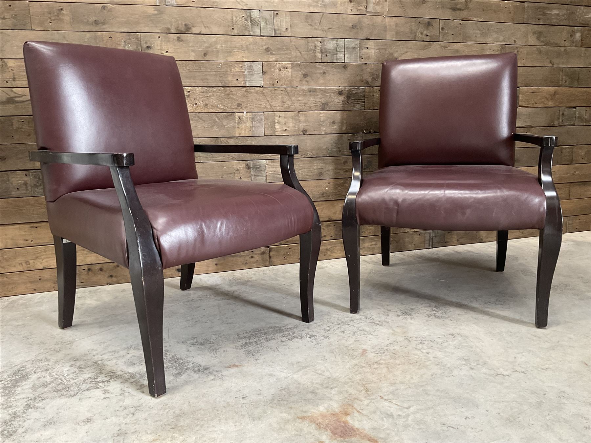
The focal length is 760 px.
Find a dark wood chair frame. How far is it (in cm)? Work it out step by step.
Pixel: (149, 253)
Endpoints: (57, 265), (319, 225)
Apparent span = √((319 - 57)² + (265 - 225)²) = 265 px
True span ≈ 57.4 cm
Distance from the camera = focal length × true span / apparent span = 760 × 57.4 / 265 = 164.6 cm
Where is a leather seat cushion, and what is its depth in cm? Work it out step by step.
Pixel: (186, 219)
Endpoints: (50, 224), (312, 214)
Apparent span = √((312 - 50)² + (224 - 214)²) = 262 px
True span ≈ 59.6 cm
Distance from the camera = focal length × true span / apparent span = 760 × 59.6 / 262 = 172.9 cm
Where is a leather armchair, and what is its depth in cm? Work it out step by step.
Pixel: (147, 183)
Endpoints: (23, 50), (307, 322)
Apparent span = √((307 - 23)² + (322 - 50)²) = 393 px
True span ≈ 96.2 cm
Distance from the camera = focal length × true span / apparent span = 760 × 96.2 / 393 = 186.0 cm
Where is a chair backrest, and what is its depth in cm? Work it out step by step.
Pixel: (107, 113)
Endpoints: (27, 75), (194, 153)
Apparent span = √((194 - 27)² + (153 - 75)²) = 184 px
True span ≈ 46.7 cm
Distance from the camera = focal length × true span / apparent span = 760 × 46.7 / 184 = 192.9 cm
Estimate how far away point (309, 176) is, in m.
2.554
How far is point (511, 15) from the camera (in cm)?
268.2
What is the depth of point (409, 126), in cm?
231.1
